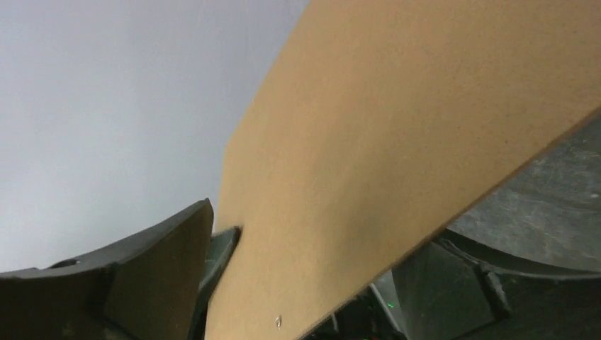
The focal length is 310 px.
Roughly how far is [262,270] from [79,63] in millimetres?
522

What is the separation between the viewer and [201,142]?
61.9 cm

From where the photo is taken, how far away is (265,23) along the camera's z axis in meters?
0.54

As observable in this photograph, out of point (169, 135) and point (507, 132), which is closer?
point (507, 132)

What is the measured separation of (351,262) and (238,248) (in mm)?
144

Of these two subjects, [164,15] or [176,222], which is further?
[164,15]

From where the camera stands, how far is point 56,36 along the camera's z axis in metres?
0.48

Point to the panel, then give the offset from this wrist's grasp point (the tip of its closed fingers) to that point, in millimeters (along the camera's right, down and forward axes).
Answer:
[397, 127], offset (42, -35, -22)

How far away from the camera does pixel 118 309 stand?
0.07 metres

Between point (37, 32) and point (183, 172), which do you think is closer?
point (37, 32)

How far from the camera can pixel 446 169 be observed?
0.324 feet

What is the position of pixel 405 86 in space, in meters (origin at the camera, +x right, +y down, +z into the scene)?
(0.046, -0.037, 0.133)

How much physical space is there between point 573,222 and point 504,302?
238 millimetres

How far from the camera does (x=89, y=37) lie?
492 mm

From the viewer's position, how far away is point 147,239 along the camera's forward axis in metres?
0.09

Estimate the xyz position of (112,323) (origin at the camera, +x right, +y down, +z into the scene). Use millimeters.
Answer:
(-43, 35, 70)

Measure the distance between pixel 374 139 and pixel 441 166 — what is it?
0.04m

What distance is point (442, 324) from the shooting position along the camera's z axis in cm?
8.7
